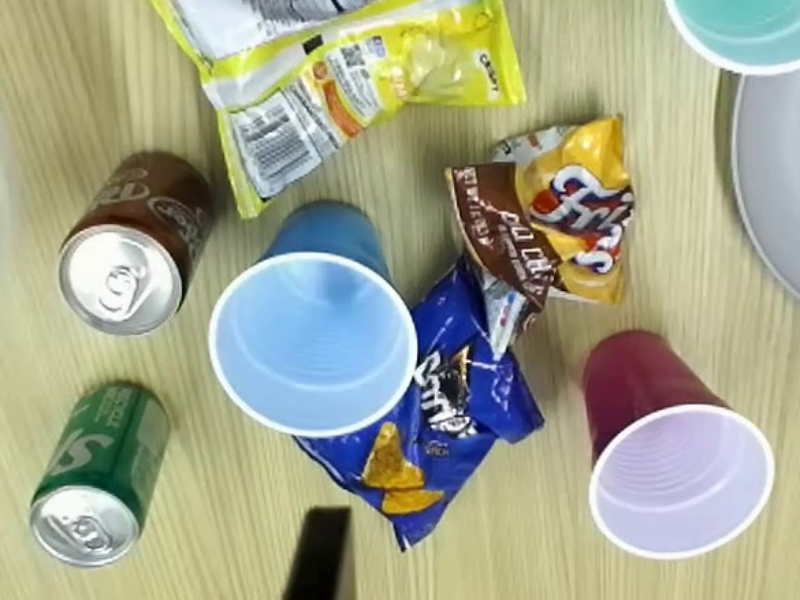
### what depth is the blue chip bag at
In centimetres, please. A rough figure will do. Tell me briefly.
Roughly 56 cm.

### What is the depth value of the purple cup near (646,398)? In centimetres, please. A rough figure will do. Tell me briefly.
It's roughly 51 cm from the lens.

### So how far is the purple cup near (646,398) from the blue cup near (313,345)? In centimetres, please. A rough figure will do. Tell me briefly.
approx 17 cm

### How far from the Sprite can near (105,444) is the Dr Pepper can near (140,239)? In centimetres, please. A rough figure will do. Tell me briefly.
My estimate is 14 cm.

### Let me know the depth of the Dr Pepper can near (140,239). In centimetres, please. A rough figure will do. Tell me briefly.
44 cm or so.

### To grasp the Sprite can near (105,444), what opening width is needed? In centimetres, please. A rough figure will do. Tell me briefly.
I'd estimate 5 cm.

